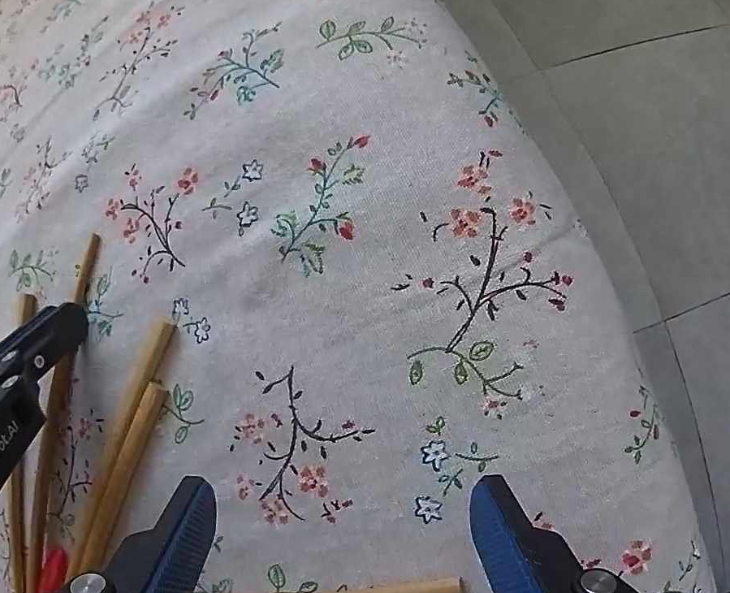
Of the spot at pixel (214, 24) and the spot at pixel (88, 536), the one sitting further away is the spot at pixel (214, 24).
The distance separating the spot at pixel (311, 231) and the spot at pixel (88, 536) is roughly 16.6 cm.
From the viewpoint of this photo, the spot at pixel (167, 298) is 19.1 cm away.
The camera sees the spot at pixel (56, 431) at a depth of 20.1 cm.
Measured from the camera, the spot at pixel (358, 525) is 15.5 cm away.
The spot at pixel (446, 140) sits 16.6 cm from the camera.
